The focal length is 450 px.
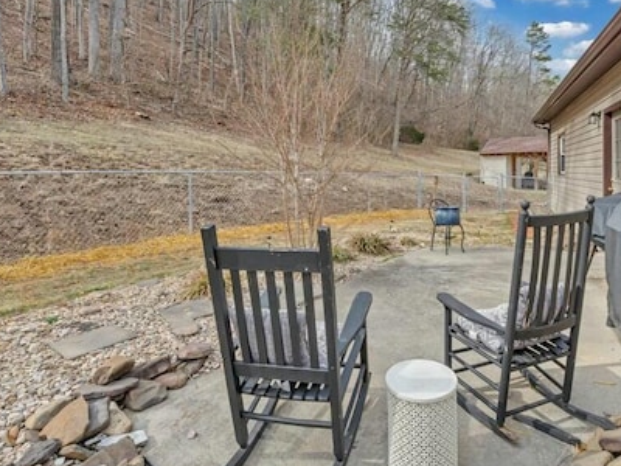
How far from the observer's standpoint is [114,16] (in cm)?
1571

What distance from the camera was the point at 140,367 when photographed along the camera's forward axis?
2.89 meters

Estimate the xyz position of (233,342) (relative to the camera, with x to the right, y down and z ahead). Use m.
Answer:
(-0.32, 0.47, 2.05)

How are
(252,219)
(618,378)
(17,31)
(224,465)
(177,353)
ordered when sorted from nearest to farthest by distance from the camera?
(224,465) < (618,378) < (177,353) < (252,219) < (17,31)

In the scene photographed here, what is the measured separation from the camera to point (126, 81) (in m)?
17.0

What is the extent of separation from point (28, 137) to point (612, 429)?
420 inches

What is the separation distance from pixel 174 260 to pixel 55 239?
2.12 m

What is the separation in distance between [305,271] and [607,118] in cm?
641

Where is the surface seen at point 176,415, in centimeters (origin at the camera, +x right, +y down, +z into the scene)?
(-68, 94, 250)

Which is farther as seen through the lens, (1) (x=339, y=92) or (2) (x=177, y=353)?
(1) (x=339, y=92)

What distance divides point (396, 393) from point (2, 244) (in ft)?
22.0

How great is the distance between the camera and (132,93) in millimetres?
16226

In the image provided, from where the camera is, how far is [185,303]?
13.7ft

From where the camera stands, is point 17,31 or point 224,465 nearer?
point 224,465

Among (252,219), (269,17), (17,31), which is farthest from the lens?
(17,31)

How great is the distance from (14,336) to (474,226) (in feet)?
26.3

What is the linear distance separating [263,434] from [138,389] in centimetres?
83

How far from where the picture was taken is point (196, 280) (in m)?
4.47

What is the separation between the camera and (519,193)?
1841cm

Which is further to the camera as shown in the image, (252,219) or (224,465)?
(252,219)

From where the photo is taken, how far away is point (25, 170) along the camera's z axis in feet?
26.9

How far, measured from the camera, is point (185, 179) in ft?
31.7

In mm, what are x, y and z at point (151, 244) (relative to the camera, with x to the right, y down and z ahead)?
(-2426, 165, 7457)
